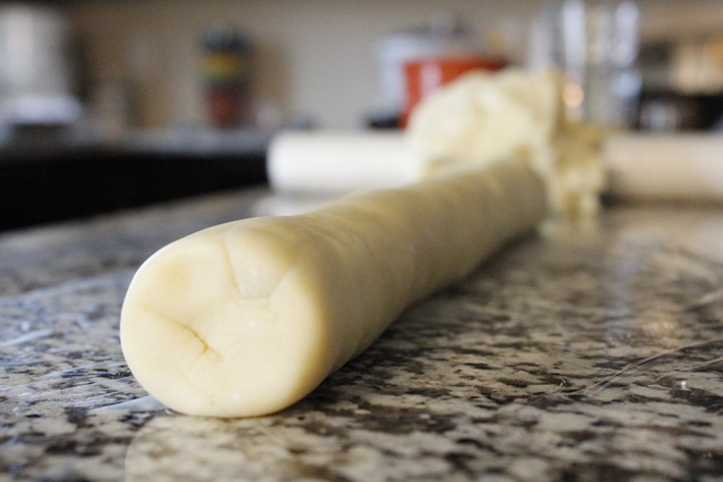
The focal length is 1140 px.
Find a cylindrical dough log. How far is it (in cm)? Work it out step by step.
Position in the image: (307, 288)
Opposite edges: (130, 365), (542, 186)
Size in pixels = sqrt((542 - 130)**2 + (365 - 186)**2) = 449 px
Actual size ~ 14.6 cm
Depth = focal length * actual size / size in pixels = 1140 * 14.6 / 449 = 37.1 cm
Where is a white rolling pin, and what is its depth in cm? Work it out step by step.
Position in the image: (341, 162)
Opposite edges: (266, 166), (421, 160)
Size in pixels = sqrt((421 - 266)**2 + (166 - 160)**2) = 155 px
Actual size ~ 14.0 cm
Depth = focal length * actual size / size in pixels = 1140 * 14.0 / 155 = 103.0 cm
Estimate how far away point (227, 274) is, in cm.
36.8
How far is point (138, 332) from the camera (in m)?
0.37
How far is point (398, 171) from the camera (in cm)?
97.9
